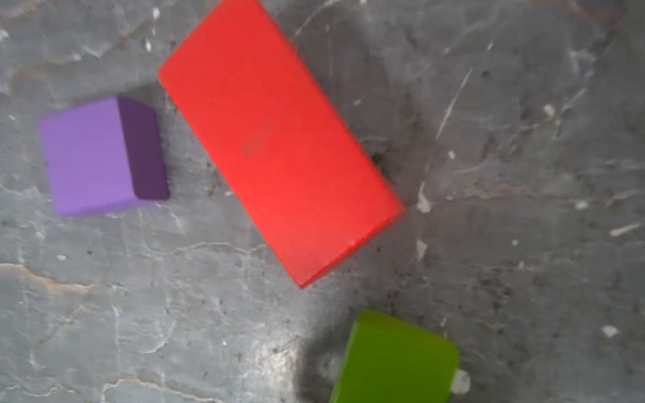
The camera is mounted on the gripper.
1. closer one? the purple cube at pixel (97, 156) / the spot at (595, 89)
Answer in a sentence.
Of the two, the purple cube at pixel (97, 156) and the spot at (595, 89), the one nearest the camera is the spot at (595, 89).
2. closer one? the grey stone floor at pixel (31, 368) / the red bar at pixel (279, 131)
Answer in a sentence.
Of the two, the grey stone floor at pixel (31, 368) and the red bar at pixel (279, 131), the one nearest the camera is the red bar.
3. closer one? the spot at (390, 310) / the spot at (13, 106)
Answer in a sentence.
Of the two, the spot at (390, 310) and the spot at (13, 106), the one nearest the camera is the spot at (390, 310).
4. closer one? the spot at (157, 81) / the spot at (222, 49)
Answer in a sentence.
Of the two, the spot at (157, 81) and the spot at (222, 49), the one nearest the camera is the spot at (222, 49).
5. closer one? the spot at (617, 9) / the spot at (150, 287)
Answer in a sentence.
Of the two, the spot at (617, 9) and the spot at (150, 287), the one nearest the camera is the spot at (617, 9).
